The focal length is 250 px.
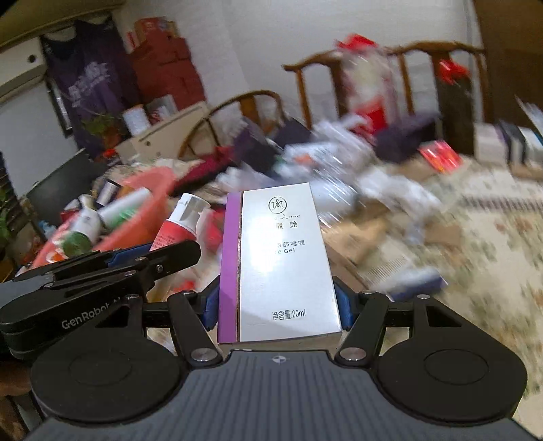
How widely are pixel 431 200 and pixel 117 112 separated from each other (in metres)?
1.659

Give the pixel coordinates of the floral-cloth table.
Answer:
(491, 257)

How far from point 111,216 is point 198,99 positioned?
4.701ft

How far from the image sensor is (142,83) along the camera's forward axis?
1288mm

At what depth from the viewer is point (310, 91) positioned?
1.295 m

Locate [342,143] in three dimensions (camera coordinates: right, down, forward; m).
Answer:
(0.106, -0.128, 0.407)

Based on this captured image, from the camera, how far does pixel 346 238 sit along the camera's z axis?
289mm

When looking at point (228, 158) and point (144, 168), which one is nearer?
point (228, 158)

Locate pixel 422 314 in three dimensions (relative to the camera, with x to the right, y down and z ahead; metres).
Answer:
(0.046, 0.031, 0.070)

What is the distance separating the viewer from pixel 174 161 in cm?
79.4

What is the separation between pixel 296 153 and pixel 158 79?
1.358 metres

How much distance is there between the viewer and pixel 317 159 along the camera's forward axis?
15.15 inches

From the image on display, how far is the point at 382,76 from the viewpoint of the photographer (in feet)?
1.248

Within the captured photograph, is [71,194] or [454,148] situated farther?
[71,194]

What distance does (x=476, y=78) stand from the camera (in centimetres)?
82.2

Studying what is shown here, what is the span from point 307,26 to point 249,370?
1448mm

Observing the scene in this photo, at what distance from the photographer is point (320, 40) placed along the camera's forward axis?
1073 millimetres

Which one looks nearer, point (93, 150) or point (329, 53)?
point (329, 53)
